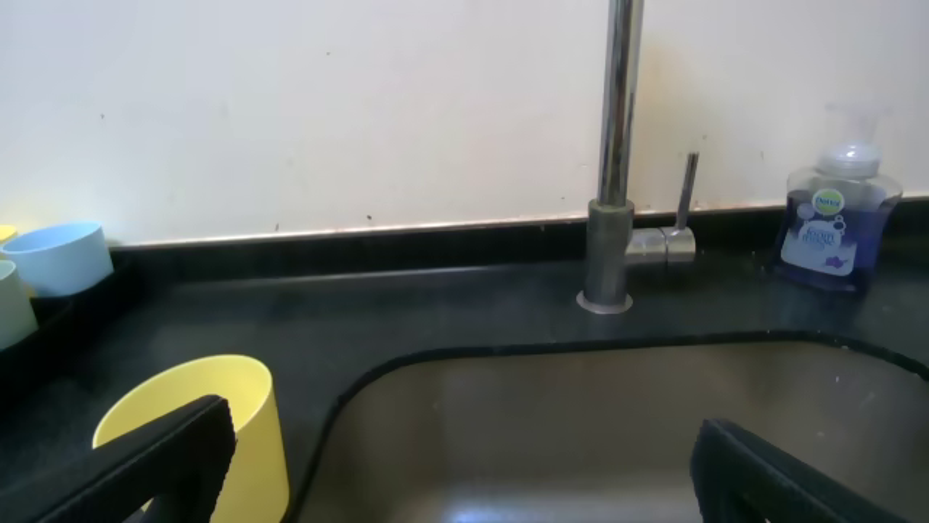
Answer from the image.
How far to the side of the end effector does the faucet lie?
12.5cm to the right.

The faucet — depth?
39.2cm.

